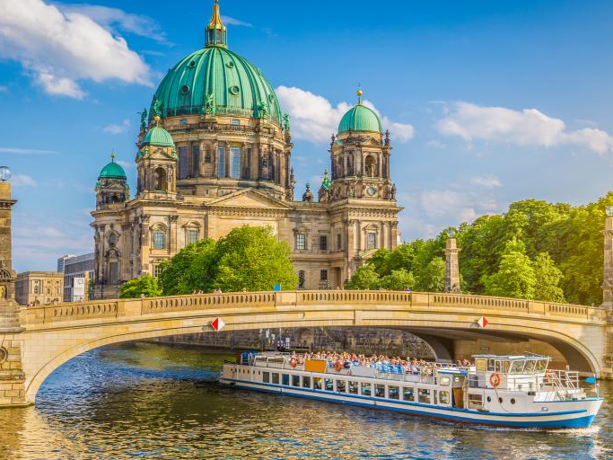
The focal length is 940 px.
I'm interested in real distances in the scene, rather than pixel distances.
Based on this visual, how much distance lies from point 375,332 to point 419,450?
43.2m

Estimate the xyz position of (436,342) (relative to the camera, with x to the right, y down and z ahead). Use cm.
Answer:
(836, 724, 6007)

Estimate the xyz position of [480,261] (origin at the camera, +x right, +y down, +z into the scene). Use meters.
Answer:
(14.07, 2.58, 75.58)

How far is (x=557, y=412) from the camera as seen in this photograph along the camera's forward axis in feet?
122

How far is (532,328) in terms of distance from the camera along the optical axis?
48298 mm

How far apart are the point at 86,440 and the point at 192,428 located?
4630 millimetres

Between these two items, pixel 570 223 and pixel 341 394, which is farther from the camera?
pixel 570 223

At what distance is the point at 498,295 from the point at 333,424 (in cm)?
2935

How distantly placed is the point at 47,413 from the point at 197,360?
106 ft

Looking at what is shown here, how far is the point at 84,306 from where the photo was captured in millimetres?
39830

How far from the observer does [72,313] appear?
3942 centimetres

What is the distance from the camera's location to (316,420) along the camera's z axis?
39719 mm

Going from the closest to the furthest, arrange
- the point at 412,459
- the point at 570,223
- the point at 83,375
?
the point at 412,459 < the point at 83,375 < the point at 570,223

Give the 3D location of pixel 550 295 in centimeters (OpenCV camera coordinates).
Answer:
(1663, 443, 6374)

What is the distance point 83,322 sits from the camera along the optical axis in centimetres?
3927

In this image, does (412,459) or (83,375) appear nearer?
(412,459)

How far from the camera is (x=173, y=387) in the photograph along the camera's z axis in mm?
50615

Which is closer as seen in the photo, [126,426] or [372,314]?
[126,426]

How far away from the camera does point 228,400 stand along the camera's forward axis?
46.0m

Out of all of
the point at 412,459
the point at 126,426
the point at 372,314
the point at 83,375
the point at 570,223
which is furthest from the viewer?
the point at 570,223

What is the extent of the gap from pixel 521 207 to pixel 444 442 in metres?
46.0

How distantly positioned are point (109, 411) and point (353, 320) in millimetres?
11889

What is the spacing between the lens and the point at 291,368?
4928cm
